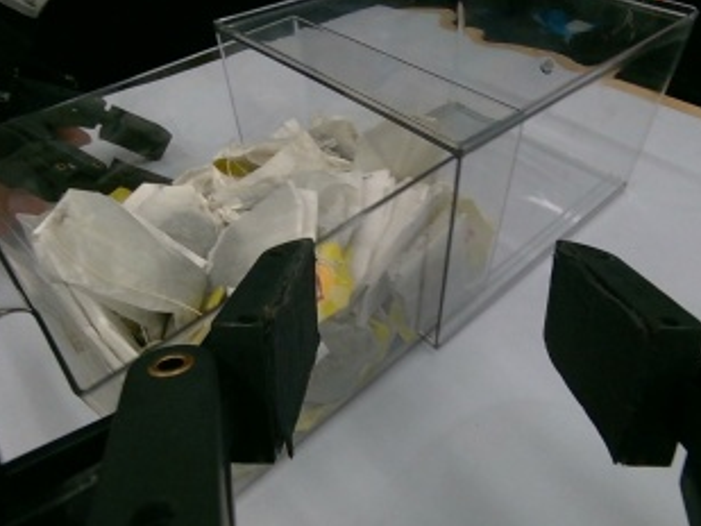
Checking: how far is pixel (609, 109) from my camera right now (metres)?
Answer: 0.223 meters
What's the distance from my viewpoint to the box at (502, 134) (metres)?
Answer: 0.167 meters
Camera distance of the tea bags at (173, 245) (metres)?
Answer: 0.195 meters
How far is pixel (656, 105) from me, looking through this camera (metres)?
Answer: 0.268 meters
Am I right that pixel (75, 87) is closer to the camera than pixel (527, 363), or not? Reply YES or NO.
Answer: NO
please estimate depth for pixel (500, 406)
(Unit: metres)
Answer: 0.210 meters
